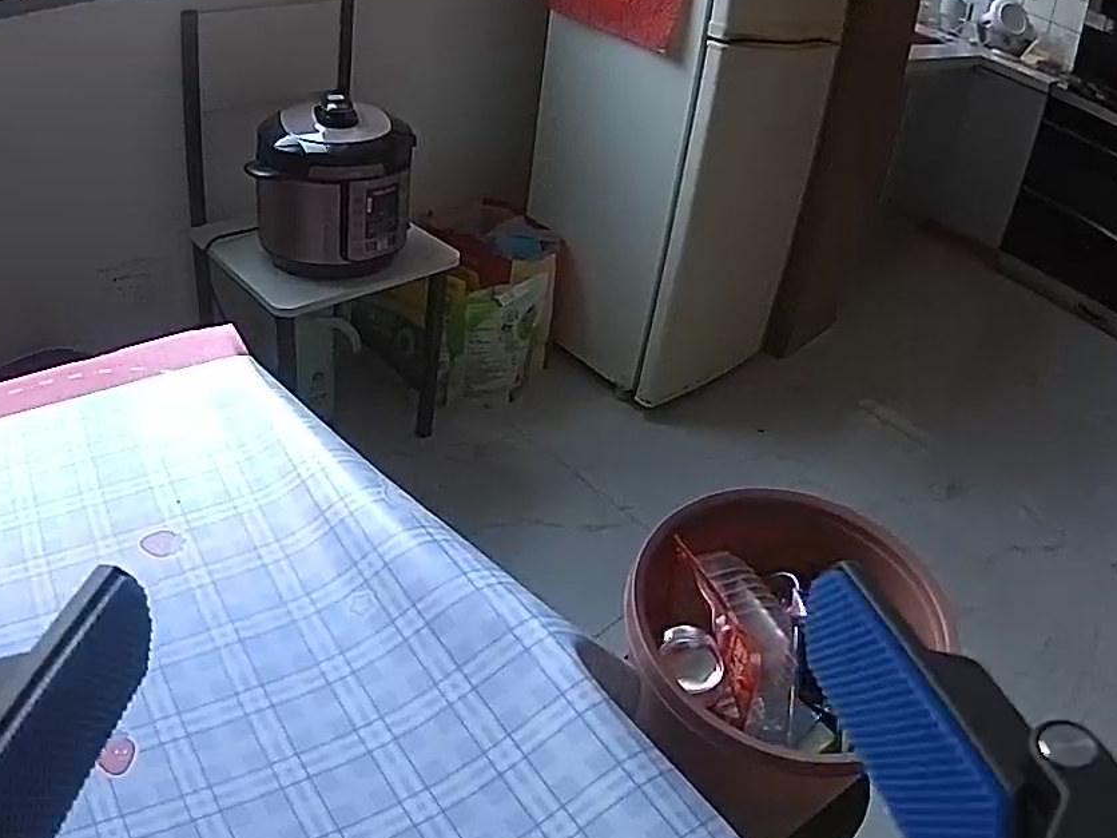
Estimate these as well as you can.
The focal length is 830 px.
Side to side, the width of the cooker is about 0.9 ft.
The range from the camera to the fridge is 5.3 ft.
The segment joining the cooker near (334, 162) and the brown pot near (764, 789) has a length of 3.6 ft.
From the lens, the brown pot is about 1.5 ft away.
